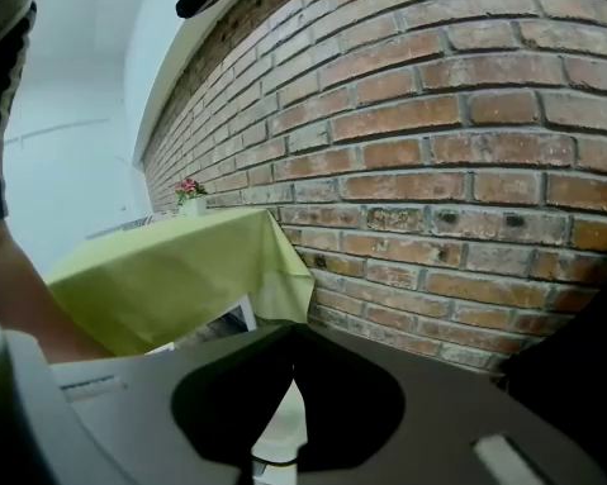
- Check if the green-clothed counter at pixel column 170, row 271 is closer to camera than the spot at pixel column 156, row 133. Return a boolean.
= true
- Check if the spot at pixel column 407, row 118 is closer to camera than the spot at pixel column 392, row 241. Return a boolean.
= true
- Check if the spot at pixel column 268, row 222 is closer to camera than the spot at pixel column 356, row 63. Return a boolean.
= false
